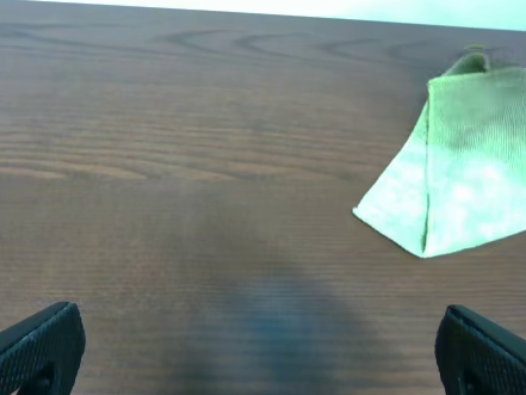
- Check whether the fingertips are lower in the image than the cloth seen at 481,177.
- yes
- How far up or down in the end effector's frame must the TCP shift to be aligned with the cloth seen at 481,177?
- 2.9 inches down
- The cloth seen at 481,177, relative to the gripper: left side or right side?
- right
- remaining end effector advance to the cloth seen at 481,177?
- ~9.9 inches
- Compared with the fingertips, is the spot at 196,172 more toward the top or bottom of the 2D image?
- top
